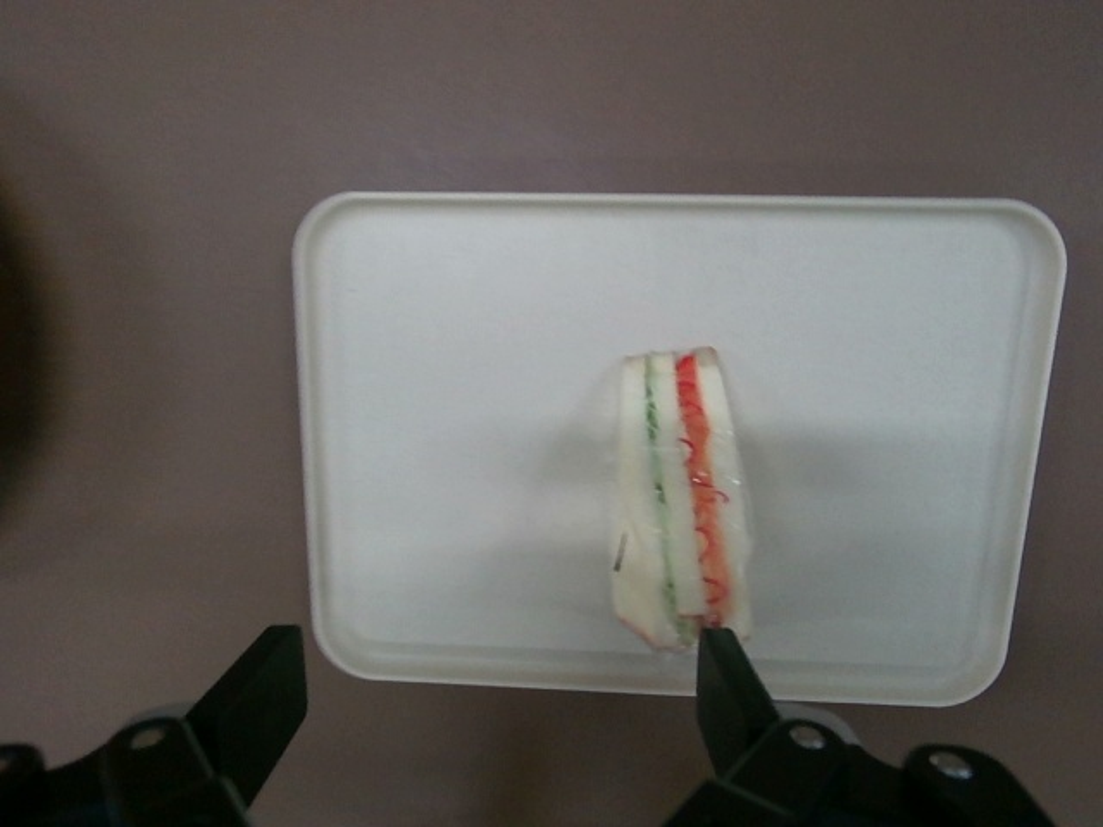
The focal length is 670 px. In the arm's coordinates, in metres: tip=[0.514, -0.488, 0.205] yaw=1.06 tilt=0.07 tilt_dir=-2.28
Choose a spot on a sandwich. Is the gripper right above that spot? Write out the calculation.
Sandwich: at (681, 509)
Spot straight below the gripper: (556, 464)
Gap right in the image: about 0.063 m
Gap up in the image: about -0.014 m
Image right, in the arm's axes = (cos(yaw), sin(yaw)) = (cos(1.06), sin(1.06)) = (0.489, 0.872)
Image up, in the arm's axes = (-sin(yaw), cos(yaw)) = (-0.872, 0.489)
Move = gap right * image right + gap up * image up = 0.063 * (0.489, 0.872) + (-0.014) * (-0.872, 0.489) = (0.043, 0.048) m
Target = tip + move = (0.514, -0.488) + (0.043, 0.048) = (0.557, -0.440) m
Distance to move = sqrt(0.043^2 + 0.048^2) = 0.064 m
Lined up (within 0.02 m)? 0.064 >= 0.02, so no
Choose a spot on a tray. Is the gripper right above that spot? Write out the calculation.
Tray: at (466, 395)
Spot straight below the gripper: (556, 464)
Gap right in the image: about -0.047 m
Gap up in the image: about 0.037 m
Image right, in the arm's axes = (cos(yaw), sin(yaw)) = (cos(1.06), sin(1.06)) = (0.489, 0.872)
Image up, in the arm's axes = (-sin(yaw), cos(yaw)) = (-0.872, 0.489)
Move = gap right * image right + gap up * image up = -0.047 * (0.489, 0.872) + 0.037 * (-0.872, 0.489) = (-0.055, -0.023) m
Target = tip + move = (0.514, -0.488) + (-0.055, -0.023) = (0.459, -0.511) m
Distance to move = sqrt((-0.055)^2 + (-0.023)^2) = 0.060 m
Lined up (within 0.02 m)? 0.060 >= 0.02, so no
